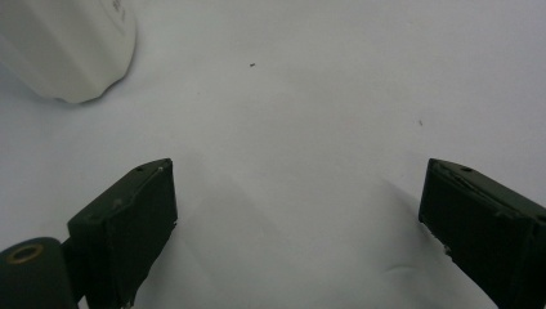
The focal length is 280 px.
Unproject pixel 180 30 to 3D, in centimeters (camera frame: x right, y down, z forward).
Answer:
(-5.1, -7.0, 15.5)

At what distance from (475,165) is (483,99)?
36 millimetres

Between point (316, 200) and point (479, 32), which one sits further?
point (479, 32)

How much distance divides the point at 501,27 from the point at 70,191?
0.737ft

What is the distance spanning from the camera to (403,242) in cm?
9.9

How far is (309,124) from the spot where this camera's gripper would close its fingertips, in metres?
0.026

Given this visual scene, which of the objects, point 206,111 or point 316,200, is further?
point 206,111

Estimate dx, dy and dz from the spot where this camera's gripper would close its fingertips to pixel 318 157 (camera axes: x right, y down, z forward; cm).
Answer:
(1.0, -0.7, 0.4)

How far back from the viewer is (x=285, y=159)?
0.381 feet

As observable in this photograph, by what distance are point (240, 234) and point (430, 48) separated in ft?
0.437

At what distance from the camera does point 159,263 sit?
0.098 m

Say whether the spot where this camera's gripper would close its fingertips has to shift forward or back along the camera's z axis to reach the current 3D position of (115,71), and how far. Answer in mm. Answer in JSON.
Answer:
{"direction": "forward", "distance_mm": 19}

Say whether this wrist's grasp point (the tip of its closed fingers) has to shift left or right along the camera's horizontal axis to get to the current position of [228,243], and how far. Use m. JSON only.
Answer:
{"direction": "left", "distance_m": 0.025}

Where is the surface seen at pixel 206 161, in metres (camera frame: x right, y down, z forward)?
(-0.027, 0.003, 0.116)

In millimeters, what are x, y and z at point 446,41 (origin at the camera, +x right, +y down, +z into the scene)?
(92, -60, 146)

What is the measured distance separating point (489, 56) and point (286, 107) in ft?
0.355

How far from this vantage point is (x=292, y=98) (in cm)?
13.1

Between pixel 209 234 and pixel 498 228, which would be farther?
pixel 209 234

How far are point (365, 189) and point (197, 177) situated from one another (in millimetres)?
67

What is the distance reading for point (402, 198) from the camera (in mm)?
107

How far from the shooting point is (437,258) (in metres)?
0.096

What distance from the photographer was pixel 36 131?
12.6 cm

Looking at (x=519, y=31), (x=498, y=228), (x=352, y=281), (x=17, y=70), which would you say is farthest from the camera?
(x=519, y=31)

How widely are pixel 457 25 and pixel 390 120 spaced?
0.260 feet

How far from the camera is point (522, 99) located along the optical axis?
0.127 m

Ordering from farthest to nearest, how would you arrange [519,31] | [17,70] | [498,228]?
[519,31]
[17,70]
[498,228]

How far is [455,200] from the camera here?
7.3cm
